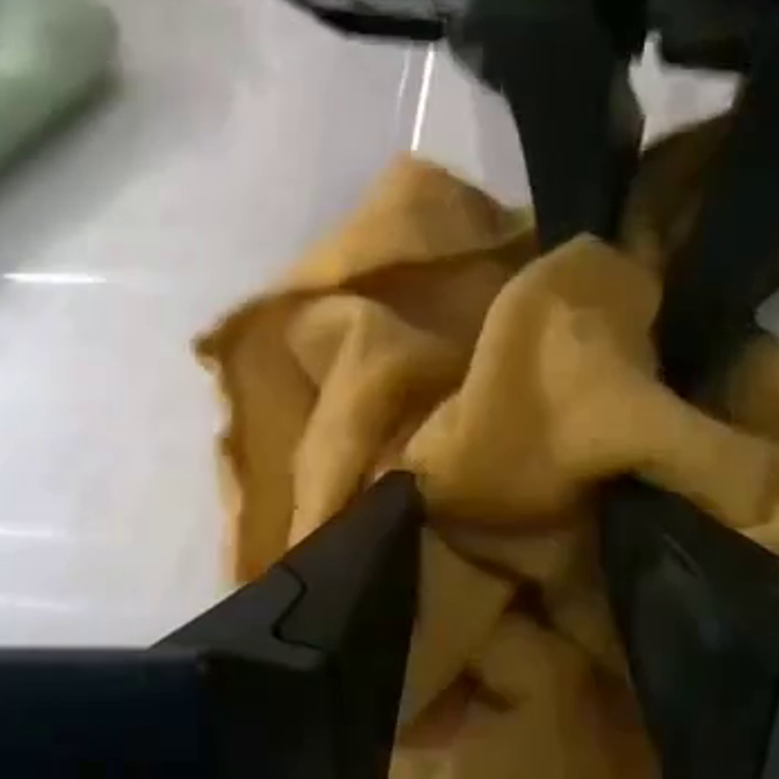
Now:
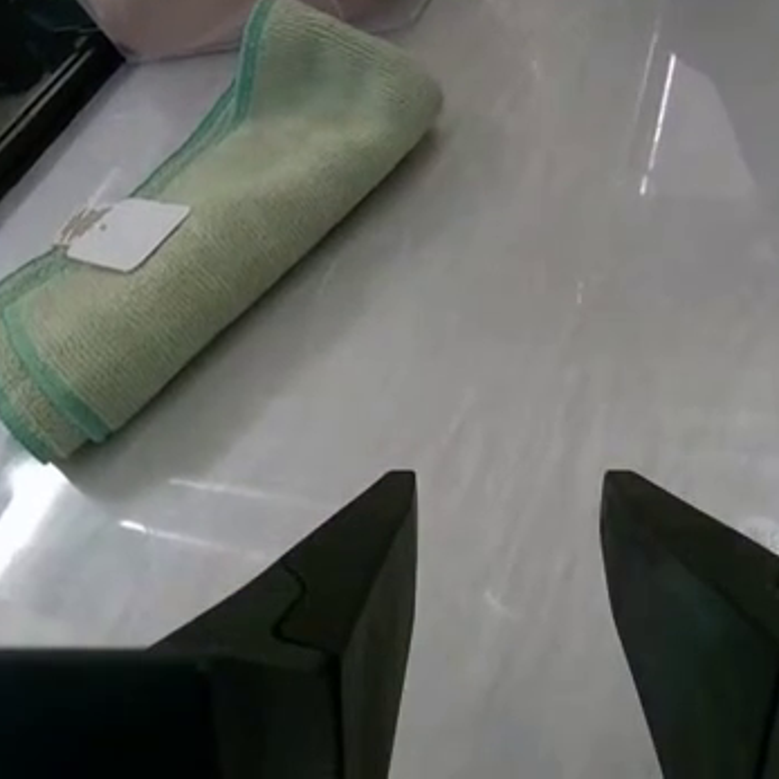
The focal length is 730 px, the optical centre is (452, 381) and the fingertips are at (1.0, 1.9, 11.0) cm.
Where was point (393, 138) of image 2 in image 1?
[50, 74]
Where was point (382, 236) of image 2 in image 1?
[39, 201]
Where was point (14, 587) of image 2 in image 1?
out of view
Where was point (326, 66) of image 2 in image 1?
out of view
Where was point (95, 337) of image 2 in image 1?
out of view
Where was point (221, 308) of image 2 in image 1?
out of view
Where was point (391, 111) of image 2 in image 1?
[48, 37]
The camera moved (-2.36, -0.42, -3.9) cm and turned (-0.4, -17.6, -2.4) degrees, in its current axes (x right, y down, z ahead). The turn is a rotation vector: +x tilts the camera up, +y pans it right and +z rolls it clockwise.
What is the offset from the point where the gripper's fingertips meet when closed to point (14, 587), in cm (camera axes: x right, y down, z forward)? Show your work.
In image 1: out of view, so can't triangulate
Depth by eye ≈ 23.7 cm
Right of the camera ≈ -14.4 cm
Down from the camera ≈ 6.7 cm
Offset = (right, down, depth) - fingertips = (-14.4, 6.7, 23.7) - (1.0, 1.9, 11.0) = (-15.4, 4.8, 12.7) cm
Between the fingers? no
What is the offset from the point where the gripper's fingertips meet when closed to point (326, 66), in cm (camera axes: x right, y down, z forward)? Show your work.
In image 1: out of view, so can't triangulate
Depth by eye ≈ 29.0 cm
Right of the camera = (x - centre x) · depth / focal length = (326 - 452) · 29.0 / 730 = -5.0 cm
Down from the camera = (y - centre y) · depth / focal length = (66 - 381) · 29.0 / 730 = -12.5 cm
Offset = (right, down, depth) - fingertips = (-5.0, -12.5, 29.0) - (1.0, 1.9, 11.0) = (-6.0, -14.4, 18.0) cm
Between the fingers? no
